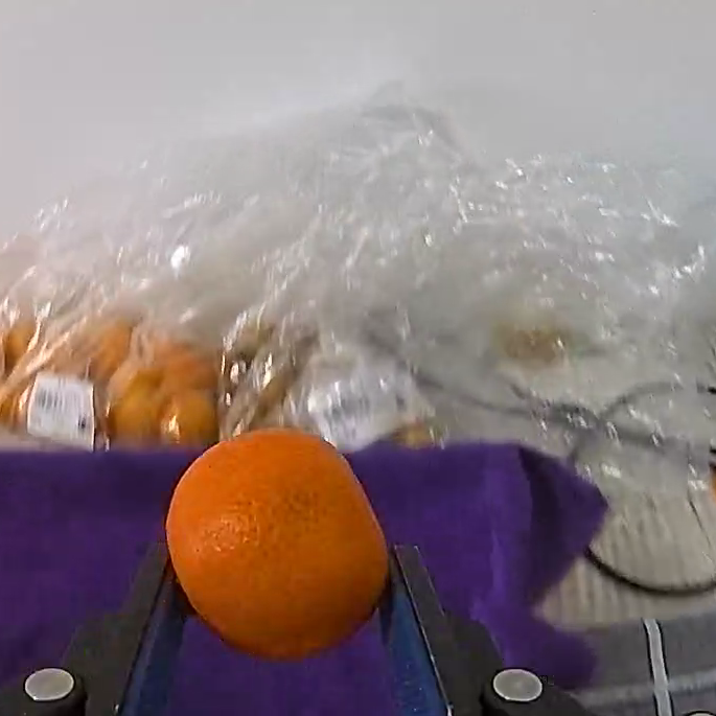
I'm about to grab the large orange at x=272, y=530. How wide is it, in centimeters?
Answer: about 3.4cm
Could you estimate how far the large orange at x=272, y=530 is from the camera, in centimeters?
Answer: about 10.1cm
